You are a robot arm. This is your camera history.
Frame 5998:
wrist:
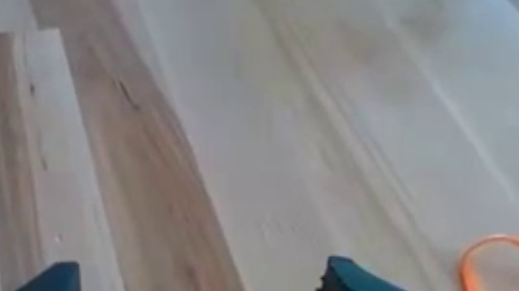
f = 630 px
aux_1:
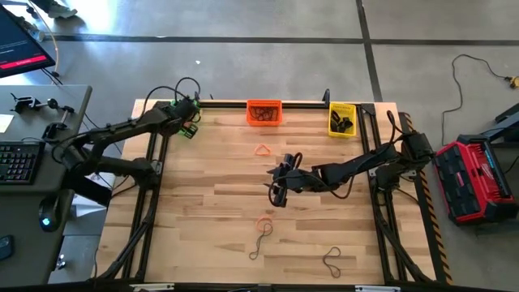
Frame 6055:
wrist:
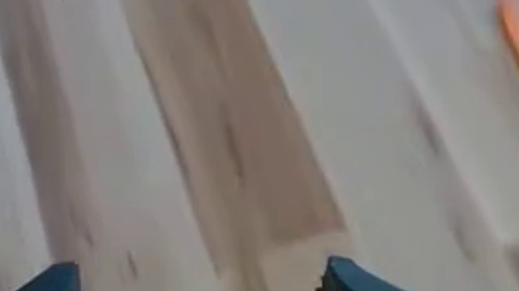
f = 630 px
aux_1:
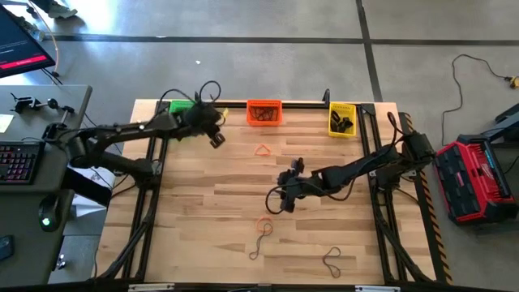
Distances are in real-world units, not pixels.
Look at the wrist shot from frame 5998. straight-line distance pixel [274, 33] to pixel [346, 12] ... 0.048 m
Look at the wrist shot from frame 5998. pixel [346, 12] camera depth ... 0.363 m
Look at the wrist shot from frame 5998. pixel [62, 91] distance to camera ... 0.278 m
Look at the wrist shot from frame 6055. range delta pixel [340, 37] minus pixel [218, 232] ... 0.043 m
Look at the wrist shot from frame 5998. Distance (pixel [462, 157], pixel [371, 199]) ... 0.057 m
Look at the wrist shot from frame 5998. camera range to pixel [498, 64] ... 0.362 m
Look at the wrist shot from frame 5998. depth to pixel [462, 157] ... 0.309 m
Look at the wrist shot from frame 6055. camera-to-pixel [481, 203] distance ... 0.210 m
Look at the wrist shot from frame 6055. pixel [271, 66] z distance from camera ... 0.217 m
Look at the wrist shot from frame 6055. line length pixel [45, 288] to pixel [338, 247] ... 0.121 m
